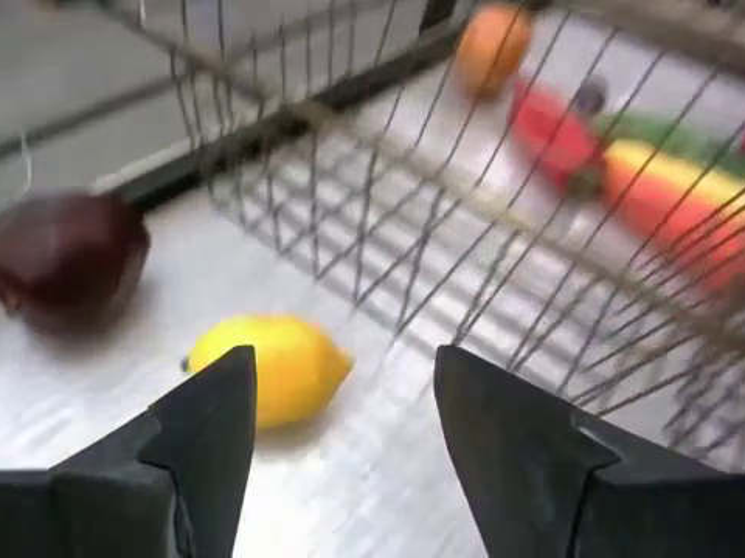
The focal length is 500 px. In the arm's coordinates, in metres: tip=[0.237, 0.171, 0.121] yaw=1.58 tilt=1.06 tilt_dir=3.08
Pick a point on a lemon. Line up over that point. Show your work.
Lemon: at (269, 369)
Where the gripper would land: (288, 538)
Gap right in the picture ≈ -0.012 m
Gap up in the picture ≈ 0.056 m
Picture right, in the arm's axes = (cos(yaw), sin(yaw)) = (cos(1.58), sin(1.58)) = (-0.009, 1.000)
Picture up, in the arm's axes = (-sin(yaw), cos(yaw)) = (-1.000, -0.009)
Move = gap right · picture right + gap up · picture up = -0.012 · (-0.009, 1.000) + 0.056 · (-1.000, -0.009) = (-0.056, -0.013) m
Target = tip + move = (0.237, 0.171) + (-0.056, -0.013) = (0.181, 0.158) m
Length of the move = √((-0.056)² + (-0.013)²) = 0.057 m
Lined up to begin with (within 0.02 m)? 0.057 ≥ 0.02, so no
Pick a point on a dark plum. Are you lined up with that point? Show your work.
Dark plum: at (64, 259)
Where the gripper would land: (288, 538)
Gap right in the picture ≈ -0.108 m
Gap up in the picture ≈ 0.098 m
Picture right, in the arm's axes = (cos(yaw), sin(yaw)) = (cos(1.58), sin(1.58)) = (-0.009, 1.000)
Picture up, in the arm's axes = (-sin(yaw), cos(yaw)) = (-1.000, -0.009)
Move = gap right · picture right + gap up · picture up = -0.108 · (-0.009, 1.000) + 0.098 · (-1.000, -0.009) = (-0.097, -0.109) m
Target = tip + move = (0.237, 0.171) + (-0.097, -0.109) = (0.140, 0.062) m
Length of the move = √((-0.097)² + (-0.109)²) = 0.146 m
Lined up (within 0.02 m)? 0.146 ≥ 0.02, so no
